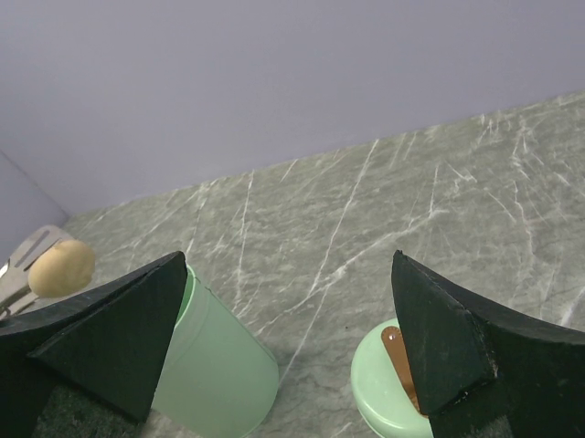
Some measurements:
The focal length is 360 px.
**how far away is the surface at x=62, y=408 from the camera in this shot
a: 7.5 centimeters
b: 4.6 centimeters**
a: 7.5 centimeters

**how far away is the surface at x=53, y=115 from the camera in this shot
a: 294.8 centimeters
b: 145.6 centimeters
c: 71.9 centimeters**
c: 71.9 centimeters

**how far away is the surface at x=440, y=309 from the camera in this shot
a: 4.8 centimeters
b: 19.2 centimeters
c: 9.6 centimeters
d: 2.4 centimeters**
c: 9.6 centimeters

